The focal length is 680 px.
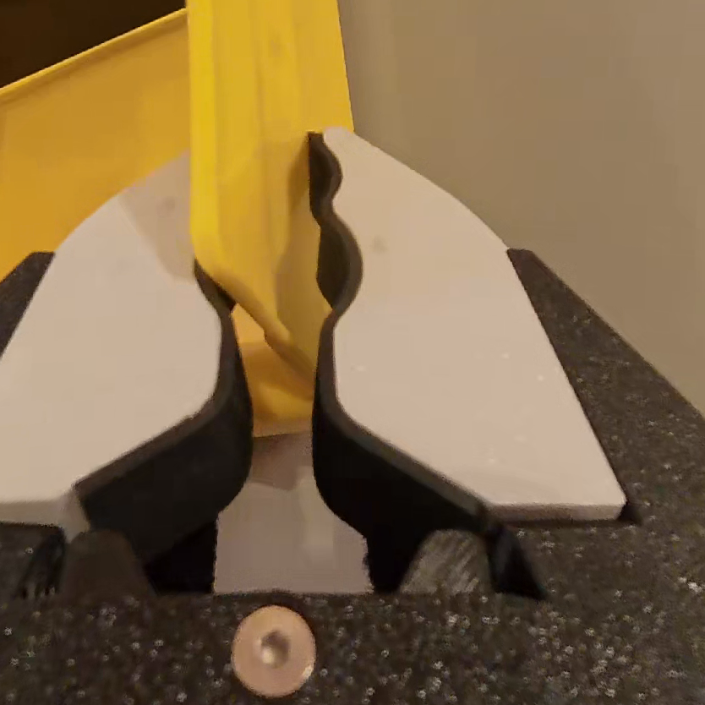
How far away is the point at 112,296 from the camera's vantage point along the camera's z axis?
8.4 centimetres

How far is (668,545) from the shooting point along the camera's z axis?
0.229ft

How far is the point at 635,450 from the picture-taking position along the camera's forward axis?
0.250ft

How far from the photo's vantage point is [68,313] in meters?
0.08

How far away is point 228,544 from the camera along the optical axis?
0.19 metres

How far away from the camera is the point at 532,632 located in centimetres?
5.9
